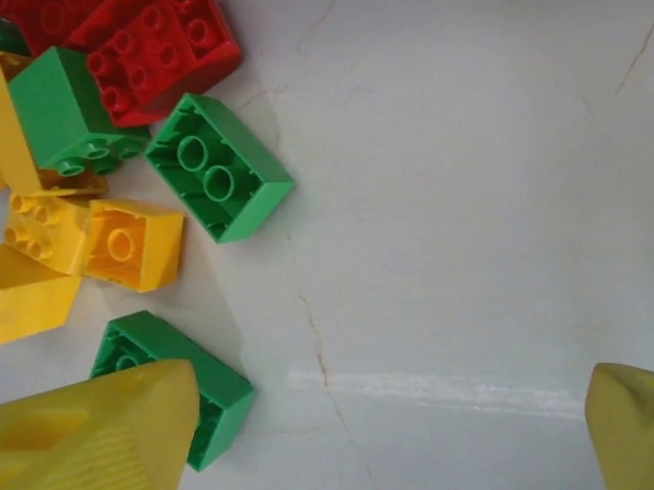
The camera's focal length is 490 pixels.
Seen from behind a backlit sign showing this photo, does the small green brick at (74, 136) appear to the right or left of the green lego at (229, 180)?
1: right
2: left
1

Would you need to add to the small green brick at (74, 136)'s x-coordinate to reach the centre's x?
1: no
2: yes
2

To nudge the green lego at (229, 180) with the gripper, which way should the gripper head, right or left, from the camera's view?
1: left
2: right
1

